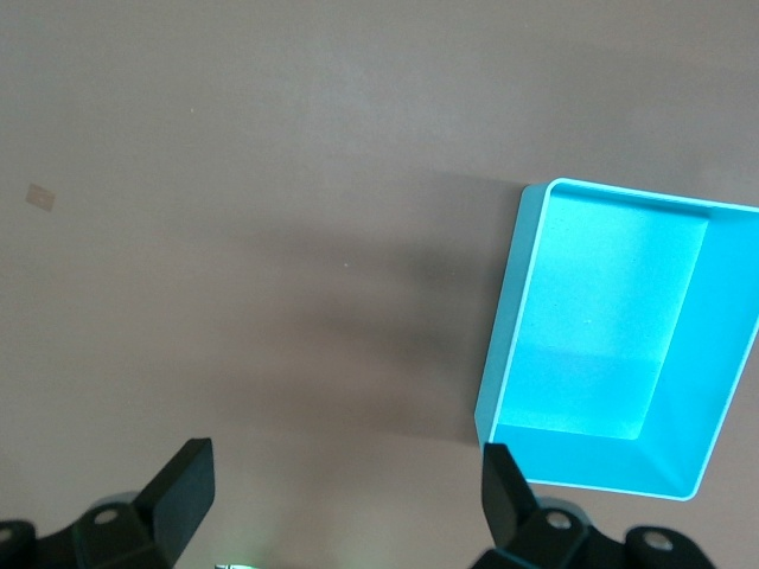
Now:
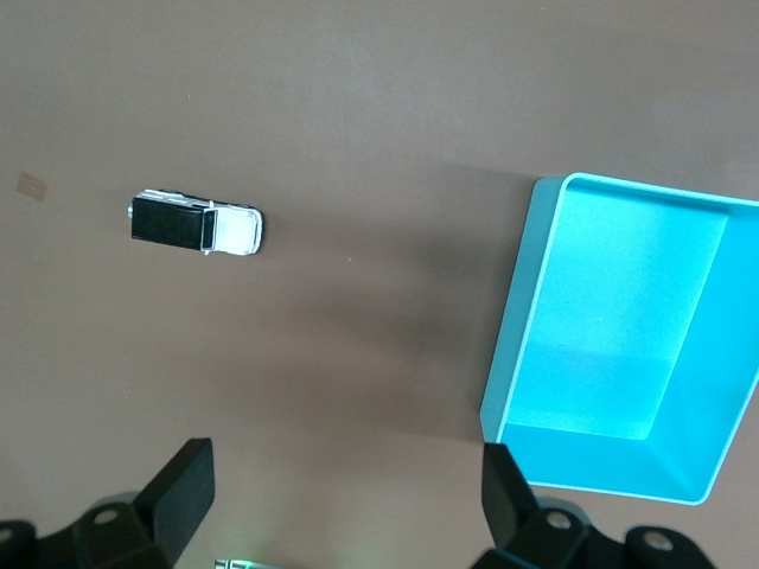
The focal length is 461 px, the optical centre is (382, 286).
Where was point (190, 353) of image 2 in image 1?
[191, 358]
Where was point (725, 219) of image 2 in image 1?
[705, 223]
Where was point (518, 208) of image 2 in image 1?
[507, 214]
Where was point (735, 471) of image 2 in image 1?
[726, 469]
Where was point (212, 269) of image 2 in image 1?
[213, 277]
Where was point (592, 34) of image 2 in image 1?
[573, 50]
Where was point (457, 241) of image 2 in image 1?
[449, 246]
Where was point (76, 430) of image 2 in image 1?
[79, 435]
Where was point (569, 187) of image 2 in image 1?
[554, 193]
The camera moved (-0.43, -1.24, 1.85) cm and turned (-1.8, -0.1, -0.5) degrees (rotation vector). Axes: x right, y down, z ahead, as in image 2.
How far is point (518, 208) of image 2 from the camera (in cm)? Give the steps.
Same point in image 1: (507, 214)
Lens distortion: small
With the camera's turn undone = (507, 214) rotated by (1.8, 0.1, 0.5) degrees = (509, 200)
Shift in x = 509 - 518 = -9 px, too small to triangulate
Estimated depth: about 50.2 cm
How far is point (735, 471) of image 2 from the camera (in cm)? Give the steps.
Same point in image 1: (726, 469)
Lens distortion: small
With the camera's turn undone = (726, 469) rotated by (1.8, 0.1, 0.5) degrees = (722, 456)
Shift in y = 456 - 471 = -15 px
Pixels from centre = 456 - 286 = 170 px
Depth = (focal length * move down - pixels from centre * move ahead) / shift = (461 * (-1.24) - 170 * 1.85) / (-15) = (-571.64 - 314.5) / (-15) = -886.14 / (-15) = 59.1 cm
